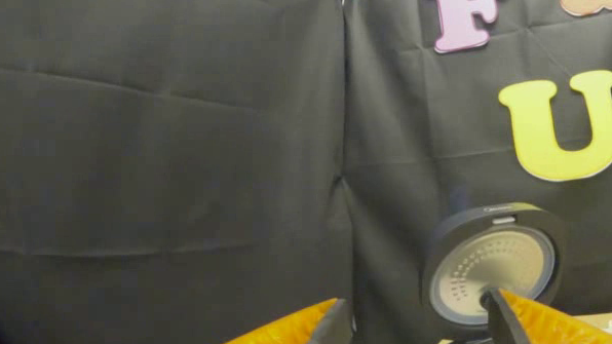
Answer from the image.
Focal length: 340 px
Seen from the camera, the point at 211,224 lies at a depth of 76.7 cm.
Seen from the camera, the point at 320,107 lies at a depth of 106.8 cm.
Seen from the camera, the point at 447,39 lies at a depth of 90.8 cm.
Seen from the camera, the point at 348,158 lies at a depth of 107.9 cm.
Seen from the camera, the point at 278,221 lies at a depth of 89.1 cm.
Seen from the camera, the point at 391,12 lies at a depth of 106.5 cm.
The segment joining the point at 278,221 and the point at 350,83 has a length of 60.0 cm.
